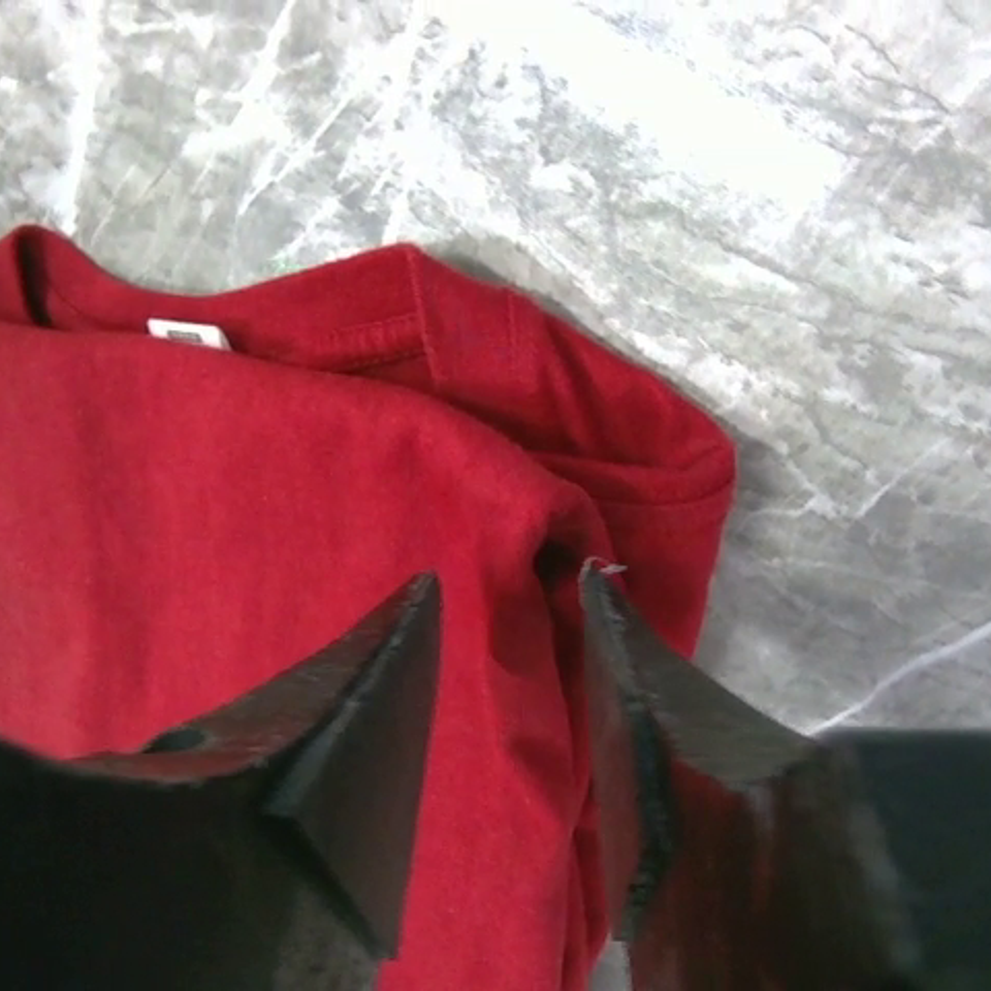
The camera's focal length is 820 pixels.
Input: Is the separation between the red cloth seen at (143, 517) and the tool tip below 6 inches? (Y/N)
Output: Y.
